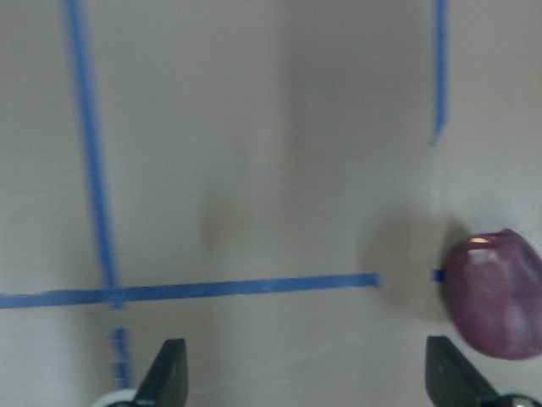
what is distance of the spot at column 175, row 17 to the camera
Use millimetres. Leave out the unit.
246
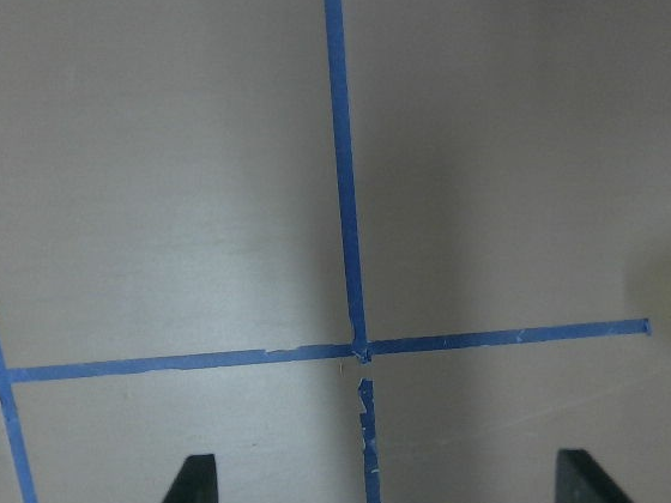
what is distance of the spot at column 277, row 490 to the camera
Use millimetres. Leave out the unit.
388
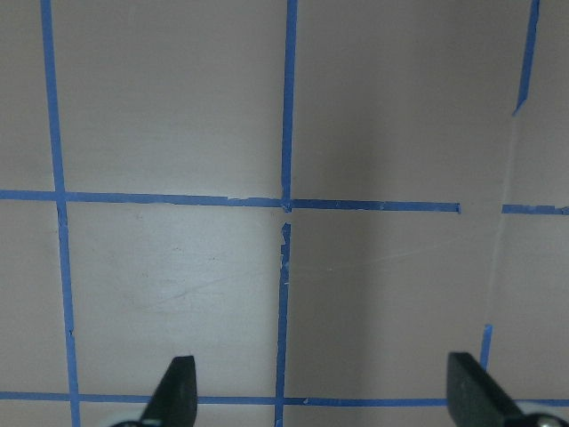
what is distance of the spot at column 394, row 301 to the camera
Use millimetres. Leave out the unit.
473
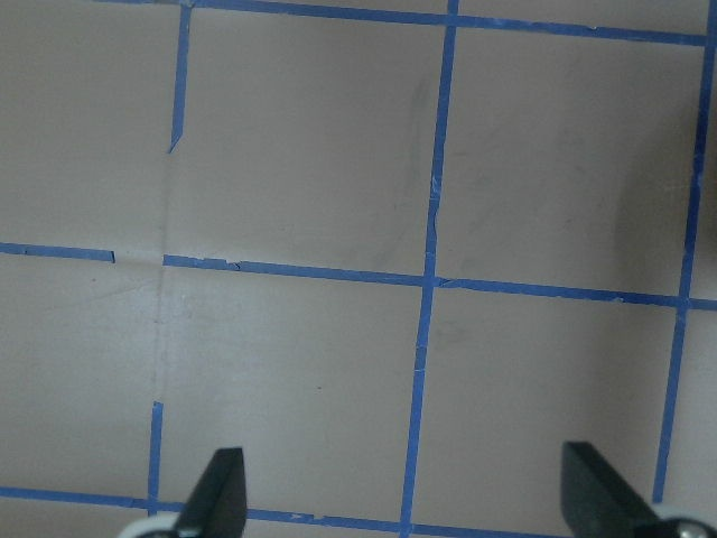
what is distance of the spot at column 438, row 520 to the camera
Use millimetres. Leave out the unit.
504
